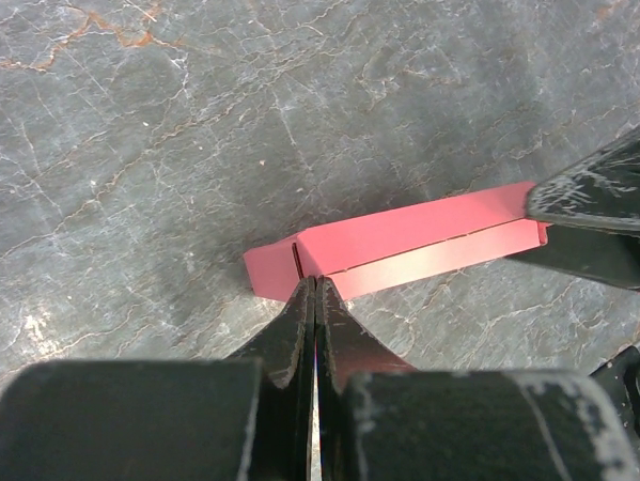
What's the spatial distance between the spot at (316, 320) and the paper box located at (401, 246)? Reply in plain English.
The Euclidean distance from the spot at (316, 320) to the paper box located at (401, 246) measures 63 mm.
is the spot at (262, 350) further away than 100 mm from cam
No.
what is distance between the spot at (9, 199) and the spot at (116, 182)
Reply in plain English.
The spot at (9, 199) and the spot at (116, 182) sit about 45 mm from each other.
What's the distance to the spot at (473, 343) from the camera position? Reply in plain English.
The spot at (473, 343) appears at a camera distance of 278 mm.
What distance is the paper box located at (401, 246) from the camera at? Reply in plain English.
The paper box located at (401, 246) appears at a camera distance of 160 mm.
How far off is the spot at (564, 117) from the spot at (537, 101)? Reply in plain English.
The spot at (537, 101) and the spot at (564, 117) are 30 mm apart.
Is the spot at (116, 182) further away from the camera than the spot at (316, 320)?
Yes.
